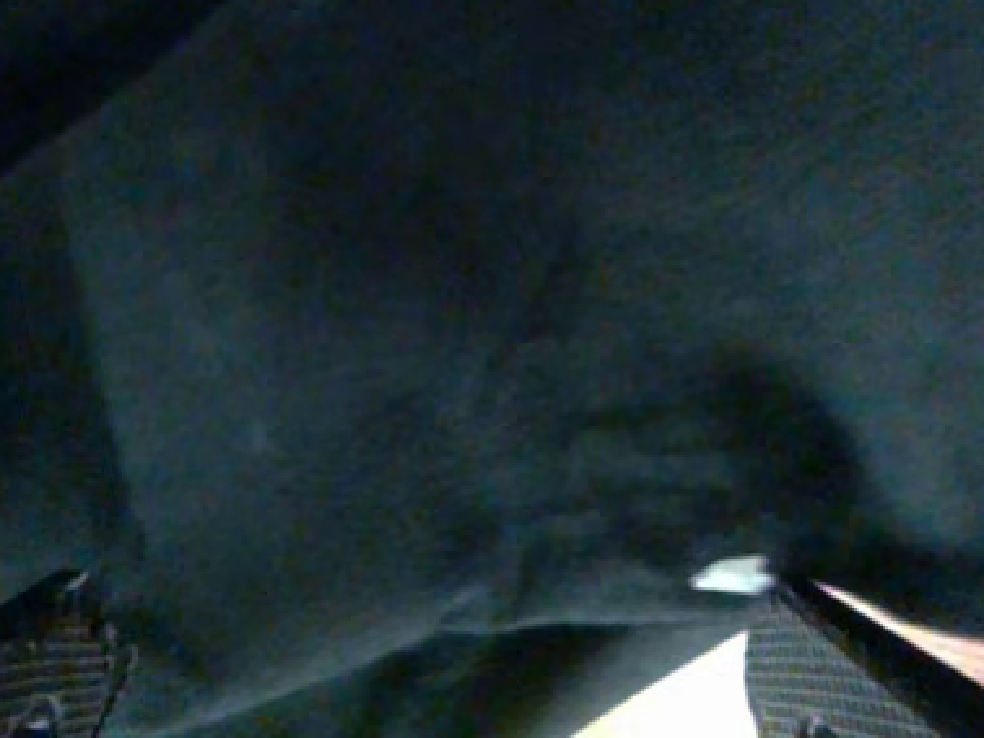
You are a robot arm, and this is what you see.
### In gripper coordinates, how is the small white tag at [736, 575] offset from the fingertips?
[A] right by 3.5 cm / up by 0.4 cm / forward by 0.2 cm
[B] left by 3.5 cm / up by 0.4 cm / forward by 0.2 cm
[A]

